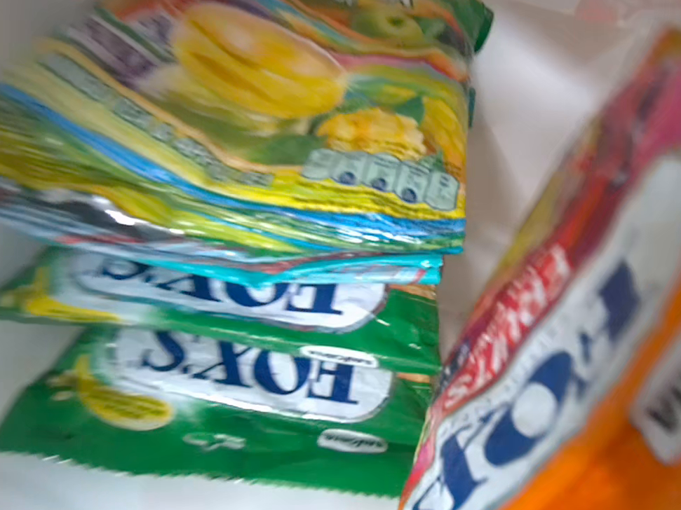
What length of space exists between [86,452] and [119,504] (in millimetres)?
18

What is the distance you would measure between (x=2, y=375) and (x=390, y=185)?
0.14 m

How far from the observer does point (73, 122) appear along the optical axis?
0.462ft

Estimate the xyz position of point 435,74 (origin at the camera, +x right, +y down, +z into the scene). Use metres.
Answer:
(0.032, -0.055, 0.158)

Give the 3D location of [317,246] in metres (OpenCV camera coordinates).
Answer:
(-0.005, -0.002, 0.133)

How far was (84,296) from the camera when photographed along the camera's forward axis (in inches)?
6.46

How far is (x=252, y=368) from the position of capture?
179 millimetres

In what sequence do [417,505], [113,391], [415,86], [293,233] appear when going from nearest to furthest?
1. [417,505]
2. [293,233]
3. [415,86]
4. [113,391]

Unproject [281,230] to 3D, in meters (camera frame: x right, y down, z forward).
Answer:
(-0.014, -0.006, 0.133)

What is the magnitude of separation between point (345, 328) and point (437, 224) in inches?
1.77

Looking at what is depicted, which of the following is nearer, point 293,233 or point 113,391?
point 293,233

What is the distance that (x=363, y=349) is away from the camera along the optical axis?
0.482 ft

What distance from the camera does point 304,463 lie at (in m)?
0.16

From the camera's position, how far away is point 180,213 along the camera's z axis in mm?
135

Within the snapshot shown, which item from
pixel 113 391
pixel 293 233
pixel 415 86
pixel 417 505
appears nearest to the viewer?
pixel 417 505

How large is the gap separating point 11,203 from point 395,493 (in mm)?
133

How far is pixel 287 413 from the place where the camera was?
170mm

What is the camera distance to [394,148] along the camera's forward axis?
0.14 m

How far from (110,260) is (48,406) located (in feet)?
0.16

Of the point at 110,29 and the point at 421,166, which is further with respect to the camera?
the point at 110,29

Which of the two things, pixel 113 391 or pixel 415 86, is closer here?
pixel 415 86

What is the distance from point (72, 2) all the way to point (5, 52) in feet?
0.09

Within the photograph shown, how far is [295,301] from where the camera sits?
15.5 cm
